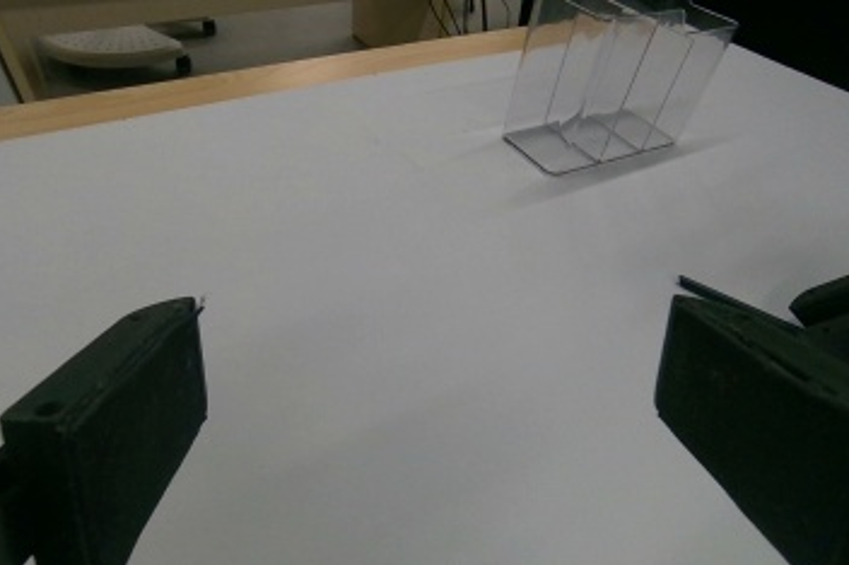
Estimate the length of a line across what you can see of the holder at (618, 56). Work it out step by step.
Actual size ≈ 13.1 cm
Edge pixels: (514, 86), (703, 86)
Size in pixels = 703 - 514 = 189 px
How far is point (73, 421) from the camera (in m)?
0.06
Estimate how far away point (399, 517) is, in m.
0.19
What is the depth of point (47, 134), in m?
0.35
